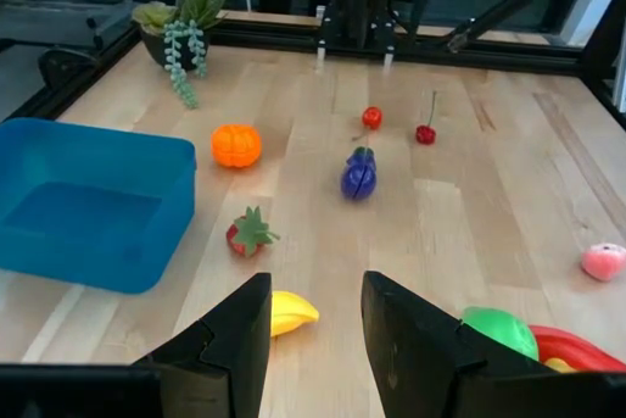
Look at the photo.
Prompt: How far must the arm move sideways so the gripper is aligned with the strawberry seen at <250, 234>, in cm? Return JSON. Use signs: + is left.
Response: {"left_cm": 3.7}

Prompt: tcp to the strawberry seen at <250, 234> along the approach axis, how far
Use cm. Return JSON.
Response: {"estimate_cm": 20.0}

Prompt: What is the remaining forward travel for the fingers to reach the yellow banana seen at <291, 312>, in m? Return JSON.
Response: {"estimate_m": 0.131}

